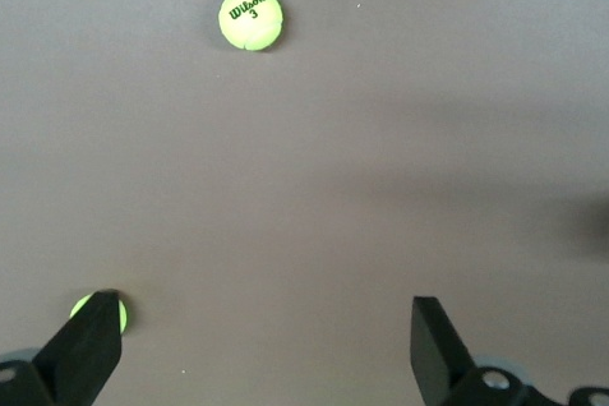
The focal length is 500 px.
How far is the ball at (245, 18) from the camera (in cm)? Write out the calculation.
Actual size ≈ 6.8 cm
Opposite edges: (218, 18), (282, 18)
Size in the image = 282 − 218 = 64 px
Depth = focal length × actual size / size in the image = 500 × 6.8 / 64 = 53.1 cm
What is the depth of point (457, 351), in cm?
11.7
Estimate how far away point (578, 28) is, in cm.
57.3
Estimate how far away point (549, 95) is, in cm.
58.8
